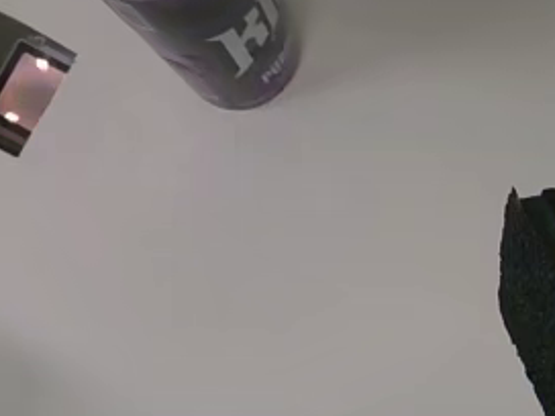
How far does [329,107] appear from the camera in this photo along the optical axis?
1.210 ft

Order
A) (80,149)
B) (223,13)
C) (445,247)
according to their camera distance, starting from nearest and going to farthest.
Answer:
(223,13) < (445,247) < (80,149)

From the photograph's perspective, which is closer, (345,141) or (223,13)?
(223,13)

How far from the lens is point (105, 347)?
0.372 meters

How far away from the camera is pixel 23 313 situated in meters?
0.379

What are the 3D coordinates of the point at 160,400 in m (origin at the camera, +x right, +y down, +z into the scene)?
(-0.052, 0.086, 0.365)

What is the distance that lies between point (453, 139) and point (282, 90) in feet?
0.264

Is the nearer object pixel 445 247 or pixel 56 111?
pixel 445 247

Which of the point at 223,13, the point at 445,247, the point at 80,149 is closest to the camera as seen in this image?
the point at 223,13

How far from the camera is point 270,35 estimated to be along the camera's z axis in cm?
31.1

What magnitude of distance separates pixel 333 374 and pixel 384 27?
159 millimetres

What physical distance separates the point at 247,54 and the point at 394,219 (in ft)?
0.344

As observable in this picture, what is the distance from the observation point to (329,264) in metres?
0.361

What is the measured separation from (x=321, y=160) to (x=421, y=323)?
0.279 ft

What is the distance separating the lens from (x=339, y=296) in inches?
14.11

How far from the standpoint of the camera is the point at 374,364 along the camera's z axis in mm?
353

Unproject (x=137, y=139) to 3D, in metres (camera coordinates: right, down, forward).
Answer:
(-0.066, -0.033, 0.381)

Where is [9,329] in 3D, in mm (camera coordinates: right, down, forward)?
(-126, 57, 380)

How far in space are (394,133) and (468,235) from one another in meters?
0.056

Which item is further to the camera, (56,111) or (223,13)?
(56,111)

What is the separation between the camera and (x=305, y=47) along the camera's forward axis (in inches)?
14.72

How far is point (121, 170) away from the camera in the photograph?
38.0 centimetres

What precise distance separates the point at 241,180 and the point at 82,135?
82 mm
